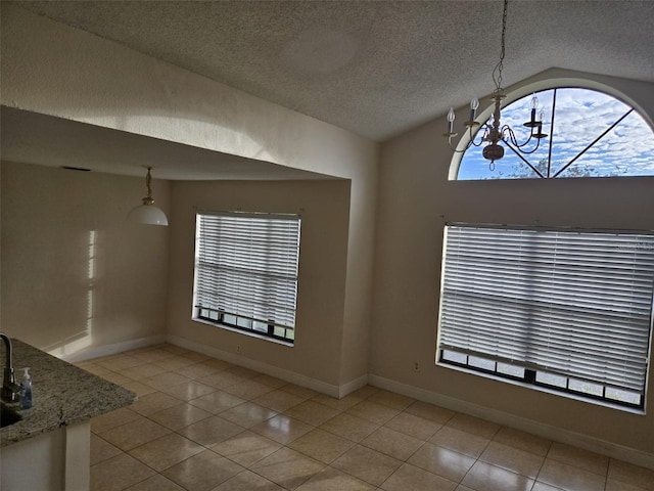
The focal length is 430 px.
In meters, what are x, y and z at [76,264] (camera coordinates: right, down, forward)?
(-3.01, 0.23, 5.16)

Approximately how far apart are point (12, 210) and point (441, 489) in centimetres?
493

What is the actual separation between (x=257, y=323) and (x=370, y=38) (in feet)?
12.1

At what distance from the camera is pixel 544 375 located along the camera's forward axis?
3918mm

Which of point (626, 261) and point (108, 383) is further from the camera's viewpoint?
point (626, 261)

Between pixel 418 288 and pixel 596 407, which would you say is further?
pixel 418 288

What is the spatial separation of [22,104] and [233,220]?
3.61 metres

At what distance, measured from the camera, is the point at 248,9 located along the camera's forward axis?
2.24 metres

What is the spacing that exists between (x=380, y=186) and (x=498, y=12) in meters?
2.35

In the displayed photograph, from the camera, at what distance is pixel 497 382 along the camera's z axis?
4098 mm

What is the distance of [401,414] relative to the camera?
4.22m

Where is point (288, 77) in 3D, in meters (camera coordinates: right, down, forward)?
(-0.27, -1.17, 2.99)

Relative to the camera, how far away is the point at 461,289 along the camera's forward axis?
4305 mm

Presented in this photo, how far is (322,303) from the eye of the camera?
4.70 m

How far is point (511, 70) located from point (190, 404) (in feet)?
13.9

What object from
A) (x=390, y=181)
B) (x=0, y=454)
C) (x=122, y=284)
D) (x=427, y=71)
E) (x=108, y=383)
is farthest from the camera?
(x=122, y=284)

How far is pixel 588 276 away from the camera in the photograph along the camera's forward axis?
12.0 feet

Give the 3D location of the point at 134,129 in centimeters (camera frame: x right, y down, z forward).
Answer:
(-107, -64, 239)

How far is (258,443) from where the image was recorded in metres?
3.57

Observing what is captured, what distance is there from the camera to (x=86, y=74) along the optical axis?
2.15 m

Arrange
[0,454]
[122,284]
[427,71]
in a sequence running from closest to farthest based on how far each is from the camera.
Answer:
[0,454], [427,71], [122,284]

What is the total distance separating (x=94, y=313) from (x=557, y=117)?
219 inches

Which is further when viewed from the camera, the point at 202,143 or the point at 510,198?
the point at 510,198
